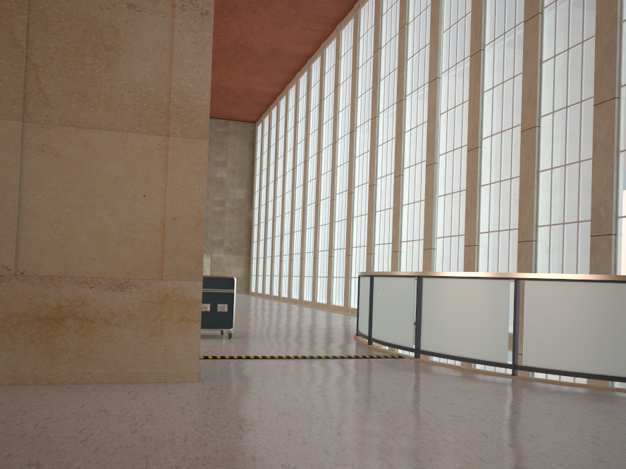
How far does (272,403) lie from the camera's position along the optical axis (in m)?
7.55

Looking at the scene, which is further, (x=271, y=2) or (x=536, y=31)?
(x=271, y=2)

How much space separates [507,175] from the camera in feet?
67.5

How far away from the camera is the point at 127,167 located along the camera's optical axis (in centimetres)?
892

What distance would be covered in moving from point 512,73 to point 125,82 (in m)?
15.3

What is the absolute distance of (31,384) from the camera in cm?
835

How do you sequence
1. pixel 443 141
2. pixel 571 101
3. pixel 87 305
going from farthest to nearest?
pixel 443 141
pixel 571 101
pixel 87 305

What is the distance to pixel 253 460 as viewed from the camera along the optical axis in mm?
5166

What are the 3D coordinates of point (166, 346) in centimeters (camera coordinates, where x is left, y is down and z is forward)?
(208, 159, 889)

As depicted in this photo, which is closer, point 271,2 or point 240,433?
point 240,433

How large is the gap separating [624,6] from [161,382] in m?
14.7

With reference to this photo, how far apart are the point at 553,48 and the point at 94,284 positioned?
15.6 meters

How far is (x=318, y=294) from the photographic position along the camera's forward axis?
4043 cm

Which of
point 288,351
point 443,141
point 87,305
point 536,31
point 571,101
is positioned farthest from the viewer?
point 443,141

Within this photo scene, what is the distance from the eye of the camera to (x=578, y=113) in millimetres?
17402

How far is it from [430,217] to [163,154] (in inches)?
700

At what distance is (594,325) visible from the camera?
961cm

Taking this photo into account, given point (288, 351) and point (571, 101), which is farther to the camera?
point (571, 101)

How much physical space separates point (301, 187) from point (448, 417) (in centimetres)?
3966

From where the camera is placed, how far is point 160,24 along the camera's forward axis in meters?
9.17

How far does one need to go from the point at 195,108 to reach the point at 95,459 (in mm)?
5514

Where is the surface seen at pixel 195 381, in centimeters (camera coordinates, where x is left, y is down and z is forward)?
(169, 212, 894)

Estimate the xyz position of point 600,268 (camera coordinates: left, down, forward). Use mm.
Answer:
(-7449, 884, 15932)
